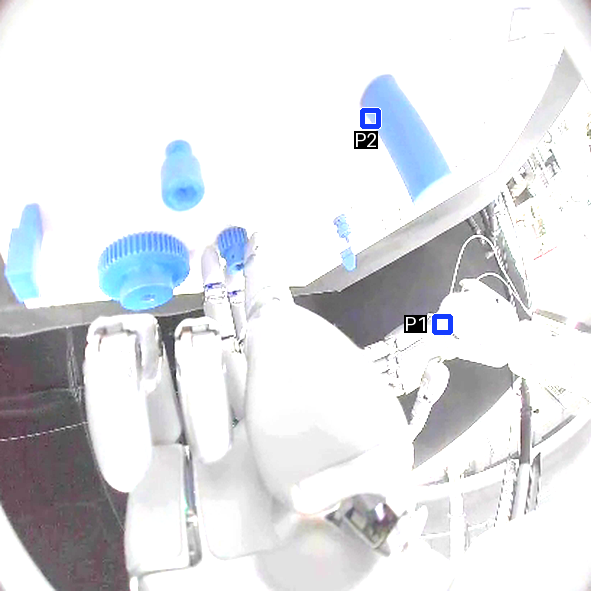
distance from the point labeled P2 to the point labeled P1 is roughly 298 mm
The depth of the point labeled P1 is 261 mm.
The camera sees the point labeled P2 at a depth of 68 mm.
